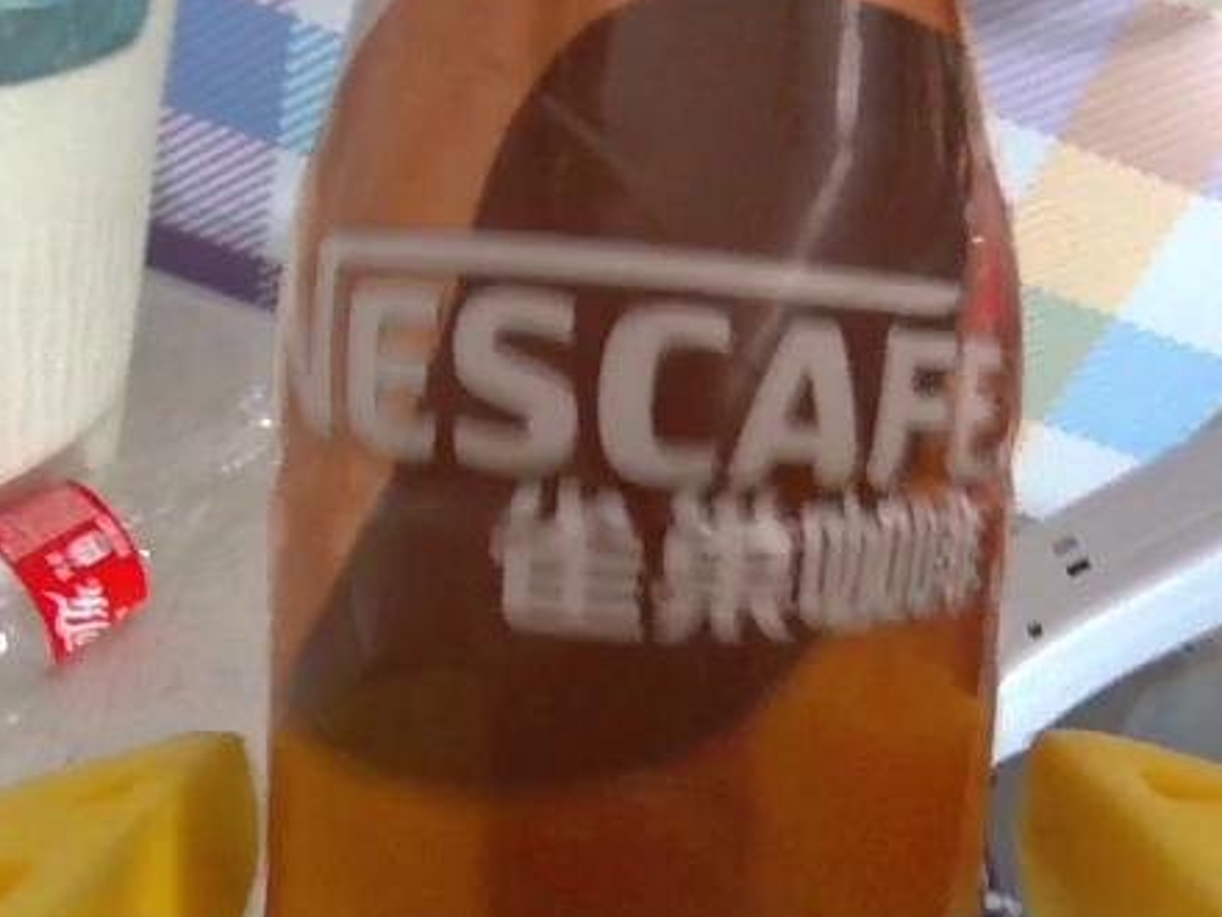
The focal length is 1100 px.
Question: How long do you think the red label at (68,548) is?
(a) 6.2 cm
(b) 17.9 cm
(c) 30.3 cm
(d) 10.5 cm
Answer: (a)

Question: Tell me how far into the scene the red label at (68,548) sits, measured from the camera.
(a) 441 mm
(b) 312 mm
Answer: (a)

